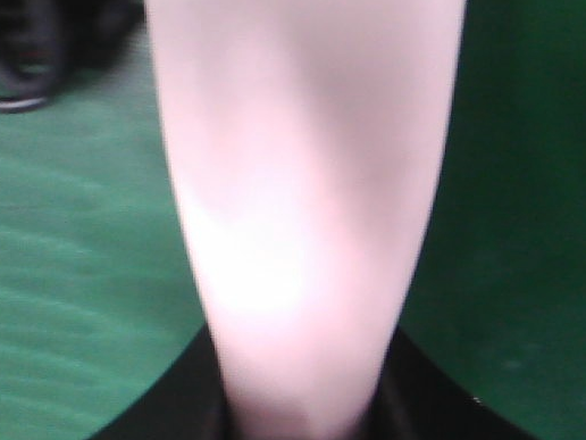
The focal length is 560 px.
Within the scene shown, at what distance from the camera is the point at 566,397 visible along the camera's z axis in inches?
7.12

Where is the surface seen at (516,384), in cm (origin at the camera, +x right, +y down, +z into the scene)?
(7.0, 5.1, 17.9)

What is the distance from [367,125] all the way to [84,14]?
75 mm

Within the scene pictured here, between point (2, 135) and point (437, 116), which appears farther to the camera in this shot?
point (2, 135)

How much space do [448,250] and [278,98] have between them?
10.0cm

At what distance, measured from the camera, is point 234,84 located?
0.237 feet

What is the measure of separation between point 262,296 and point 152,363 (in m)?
0.11

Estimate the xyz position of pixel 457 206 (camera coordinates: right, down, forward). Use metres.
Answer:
(0.044, -0.004, 0.150)

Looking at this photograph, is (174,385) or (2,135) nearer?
(174,385)

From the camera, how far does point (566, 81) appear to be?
13.5 cm

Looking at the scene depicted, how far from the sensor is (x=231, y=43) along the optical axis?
7.0 centimetres

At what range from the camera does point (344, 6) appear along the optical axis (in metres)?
0.07

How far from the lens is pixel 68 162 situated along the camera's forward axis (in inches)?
5.79

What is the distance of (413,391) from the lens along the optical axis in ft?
0.28

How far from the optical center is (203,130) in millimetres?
75

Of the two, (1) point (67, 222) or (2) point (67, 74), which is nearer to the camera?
(2) point (67, 74)
